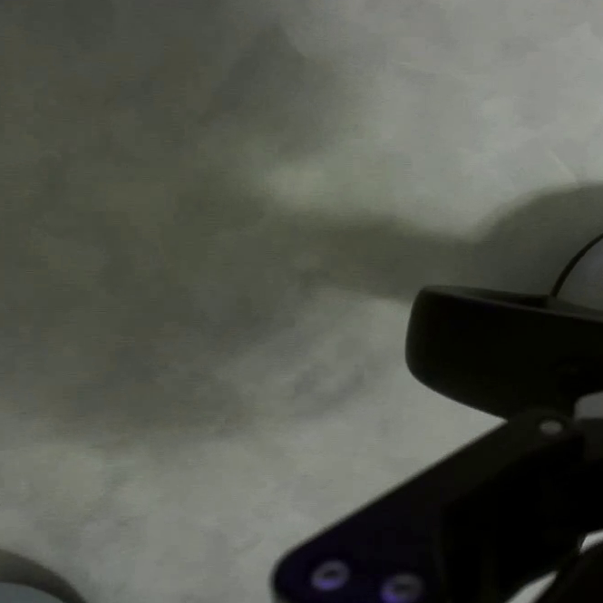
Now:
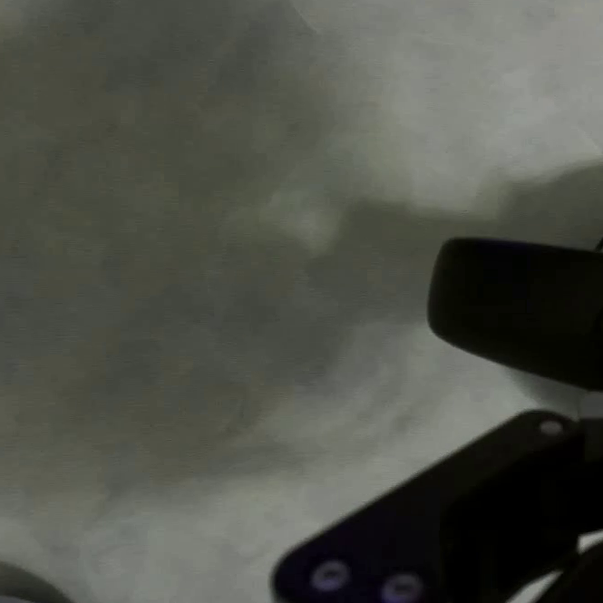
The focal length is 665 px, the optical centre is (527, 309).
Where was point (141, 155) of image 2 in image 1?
[138, 171]
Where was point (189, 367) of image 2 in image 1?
[184, 372]
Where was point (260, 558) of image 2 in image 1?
[253, 548]
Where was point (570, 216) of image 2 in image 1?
[544, 237]
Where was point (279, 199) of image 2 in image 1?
[270, 216]
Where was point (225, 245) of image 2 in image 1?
[218, 257]
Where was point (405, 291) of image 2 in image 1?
[388, 304]
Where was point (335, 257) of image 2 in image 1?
[323, 270]
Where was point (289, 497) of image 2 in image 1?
[278, 493]
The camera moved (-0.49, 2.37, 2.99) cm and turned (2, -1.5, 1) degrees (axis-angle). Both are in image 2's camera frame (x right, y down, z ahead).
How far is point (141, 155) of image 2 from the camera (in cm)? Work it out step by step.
Match in image 1: (138, 171)
Lens distortion: small
Corrected for the turn = (138, 171) rotated by (-2, 1.5, -1) degrees = (161, 203)
Shift in y = 203 − 155 = 48 px
Pixels from centre = 203 − 309 = -106 px
Depth = (focal length × move down − pixels from centre × move ahead) ÷ shift = (665 × 2.37 − (-106) × 2.99) ÷ 48 = (1576.05 − (-316.94)) ÷ 48 = 1892.99 ÷ 48 = 39.4 cm
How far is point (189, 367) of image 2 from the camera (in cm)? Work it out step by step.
Match in image 1: (184, 372)
Lens distortion: small
Corrected for the turn = (184, 372) rotated by (-2, 1.5, -1) degrees = (206, 400)
Shift in y = 400 − 367 = 33 px
Pixels from centre = 400 − 309 = 91 px
Depth = (focal length × move down − pixels from centre × move ahead) ÷ shift = (665 × 2.37 − 91 × 2.99) ÷ 33 = (1576.05 − 272.09) ÷ 33 = 1303.96 ÷ 33 = 39.5 cm
